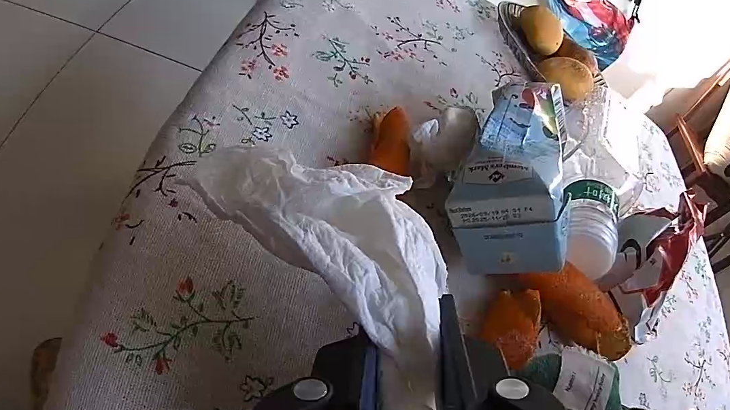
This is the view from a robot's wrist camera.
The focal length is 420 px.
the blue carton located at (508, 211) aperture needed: 4 centimetres
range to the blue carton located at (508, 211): 16 centimetres
